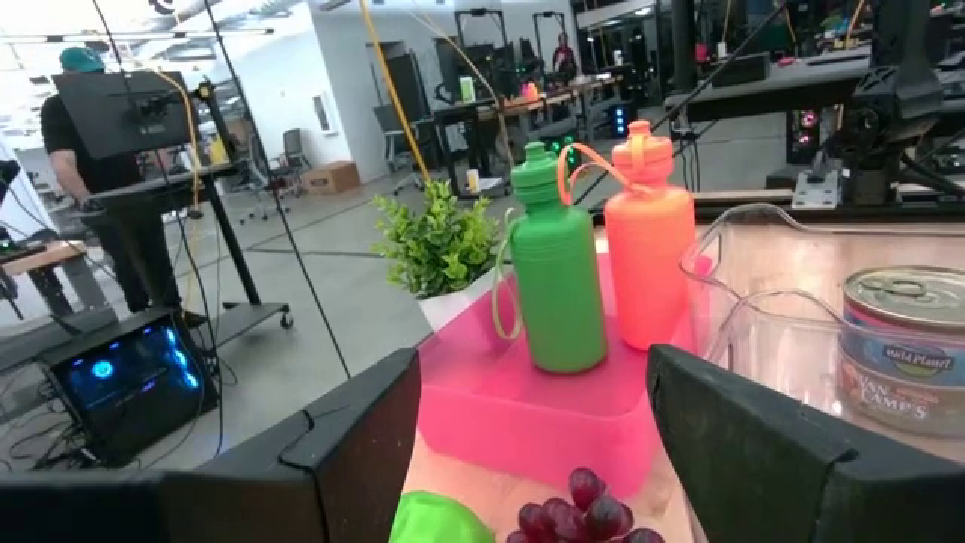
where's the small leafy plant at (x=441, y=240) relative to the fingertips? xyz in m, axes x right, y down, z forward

(-0.052, -0.052, 0.341)

